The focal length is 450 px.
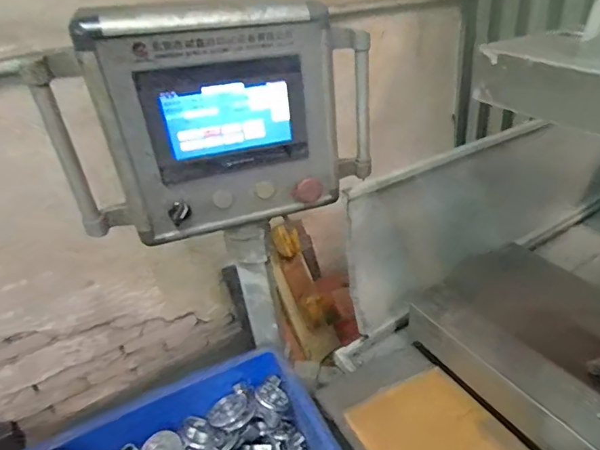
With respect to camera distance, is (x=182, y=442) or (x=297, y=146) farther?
(x=182, y=442)

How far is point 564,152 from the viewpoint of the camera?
2.476 feet

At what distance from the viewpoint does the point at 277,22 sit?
0.576 meters

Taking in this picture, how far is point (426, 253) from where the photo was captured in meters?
0.758

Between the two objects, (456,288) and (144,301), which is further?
(144,301)

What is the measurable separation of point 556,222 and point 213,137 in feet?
2.501

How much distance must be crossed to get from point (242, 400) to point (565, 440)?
502 mm

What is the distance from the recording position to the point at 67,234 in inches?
51.50

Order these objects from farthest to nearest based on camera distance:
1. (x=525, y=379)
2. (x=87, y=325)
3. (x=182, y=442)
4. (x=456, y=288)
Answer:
(x=87, y=325) → (x=182, y=442) → (x=456, y=288) → (x=525, y=379)

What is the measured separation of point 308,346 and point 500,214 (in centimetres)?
102.9

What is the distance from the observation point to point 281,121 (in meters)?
0.632

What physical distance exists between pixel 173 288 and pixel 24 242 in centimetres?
44.6

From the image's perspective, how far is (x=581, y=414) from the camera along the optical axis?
501 millimetres

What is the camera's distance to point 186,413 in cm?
77.7

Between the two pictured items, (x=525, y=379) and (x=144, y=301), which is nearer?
(x=525, y=379)

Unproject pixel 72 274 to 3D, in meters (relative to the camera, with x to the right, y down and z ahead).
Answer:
(-0.609, 0.137, 1.380)

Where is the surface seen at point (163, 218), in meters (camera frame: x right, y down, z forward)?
(-0.178, -0.009, 0.658)

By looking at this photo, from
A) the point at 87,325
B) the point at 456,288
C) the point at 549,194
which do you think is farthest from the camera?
the point at 87,325

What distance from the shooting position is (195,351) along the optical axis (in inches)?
68.67

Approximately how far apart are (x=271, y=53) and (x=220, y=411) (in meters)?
0.558

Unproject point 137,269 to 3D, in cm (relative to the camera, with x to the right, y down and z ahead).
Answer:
(-47.2, 13.3, 147.3)

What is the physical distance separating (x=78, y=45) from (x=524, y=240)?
0.842 metres

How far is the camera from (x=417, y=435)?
0.576 metres
